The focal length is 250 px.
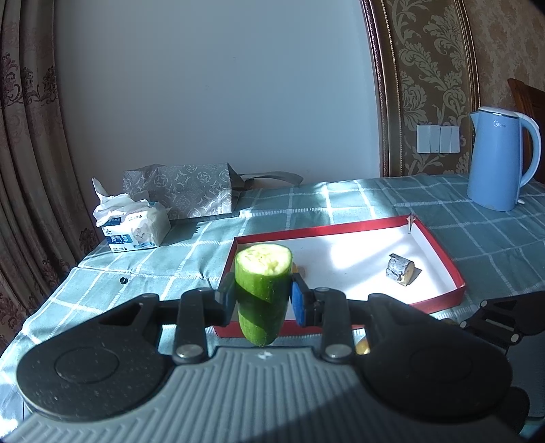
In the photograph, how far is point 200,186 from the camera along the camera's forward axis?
1.868 feet

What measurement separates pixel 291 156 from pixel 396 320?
0.770 meters

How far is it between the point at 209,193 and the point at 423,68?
71.8 centimetres

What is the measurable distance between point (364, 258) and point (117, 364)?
1.206ft

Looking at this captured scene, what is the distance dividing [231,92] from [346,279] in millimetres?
672

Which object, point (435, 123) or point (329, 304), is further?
point (435, 123)

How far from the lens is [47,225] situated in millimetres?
687

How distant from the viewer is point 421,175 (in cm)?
63.2

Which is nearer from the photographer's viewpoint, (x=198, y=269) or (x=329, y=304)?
(x=329, y=304)

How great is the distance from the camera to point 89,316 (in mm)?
315

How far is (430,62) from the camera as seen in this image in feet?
1.768

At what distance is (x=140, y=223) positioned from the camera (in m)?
0.468

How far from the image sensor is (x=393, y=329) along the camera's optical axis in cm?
6.6

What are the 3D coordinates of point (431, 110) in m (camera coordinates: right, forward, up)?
(0.513, 0.606, 0.322)

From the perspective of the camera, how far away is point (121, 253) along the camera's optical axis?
0.496 metres

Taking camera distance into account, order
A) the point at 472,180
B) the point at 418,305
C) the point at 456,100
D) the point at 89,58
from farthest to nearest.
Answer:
the point at 89,58
the point at 456,100
the point at 472,180
the point at 418,305

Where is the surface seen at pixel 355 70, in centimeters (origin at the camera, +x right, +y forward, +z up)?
(28.1, 65.6, 44.8)

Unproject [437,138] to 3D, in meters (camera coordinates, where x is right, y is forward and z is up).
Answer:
(0.543, 0.634, 0.241)

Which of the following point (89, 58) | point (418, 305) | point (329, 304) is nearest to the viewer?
point (329, 304)

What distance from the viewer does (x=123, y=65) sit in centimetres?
71.8

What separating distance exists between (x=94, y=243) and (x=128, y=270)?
0.825 m

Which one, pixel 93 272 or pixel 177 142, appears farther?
pixel 177 142

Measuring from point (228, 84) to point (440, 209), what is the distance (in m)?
0.700
